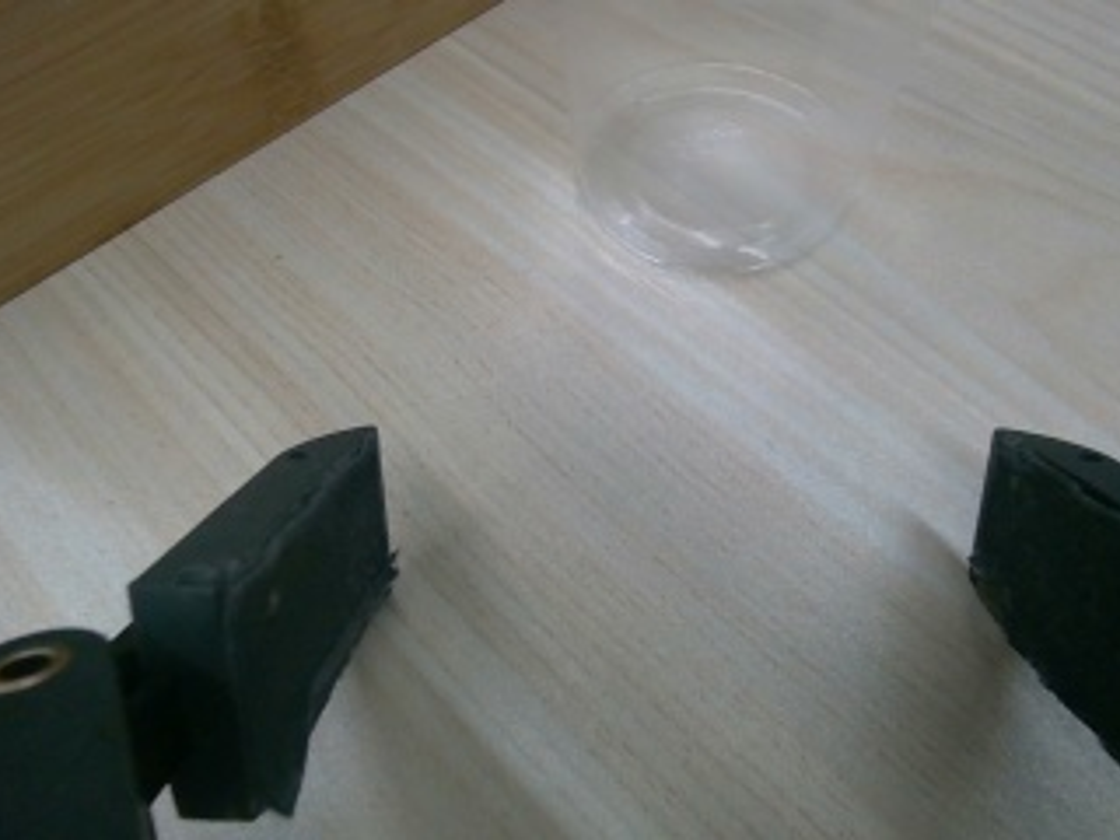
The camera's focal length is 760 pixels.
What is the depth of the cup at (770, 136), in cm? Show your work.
Real size ≈ 5.8 cm
Opposite edges: (575, 136), (880, 136)
Size in pixels = 880 - 575 = 305 px
Depth = focal length * real size / size in pixels = 760 * 5.8 / 305 = 14.5 cm
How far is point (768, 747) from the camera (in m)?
0.092
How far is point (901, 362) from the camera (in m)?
0.120
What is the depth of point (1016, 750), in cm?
9.2
